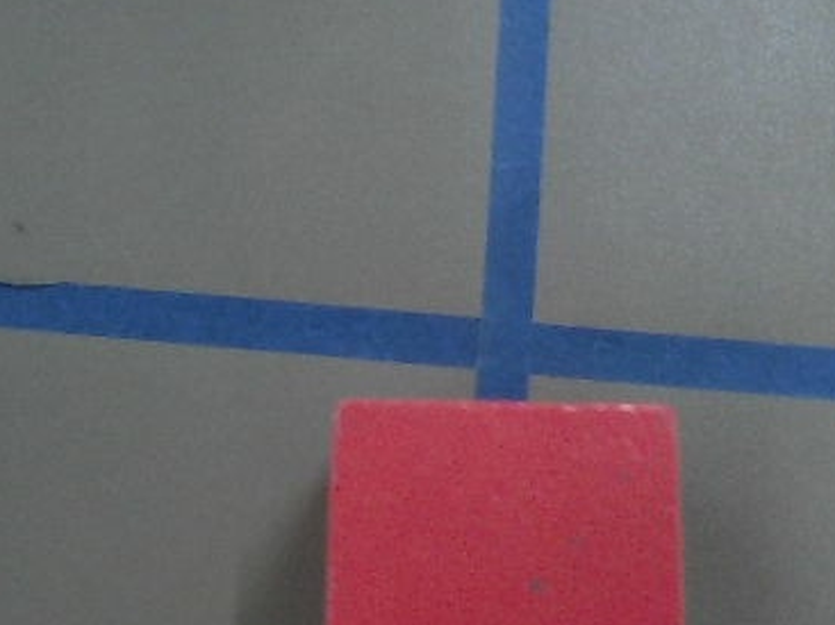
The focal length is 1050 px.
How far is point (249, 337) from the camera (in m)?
0.20
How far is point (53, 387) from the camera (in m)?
0.20
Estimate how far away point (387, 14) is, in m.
0.21
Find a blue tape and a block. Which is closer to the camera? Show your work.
Blue tape: pixel (501, 376), depth: about 20.1 cm
Block: pixel (508, 535), depth: about 15.0 cm
Compare the depths: 15.0 < 20.1
Closer to the camera: block
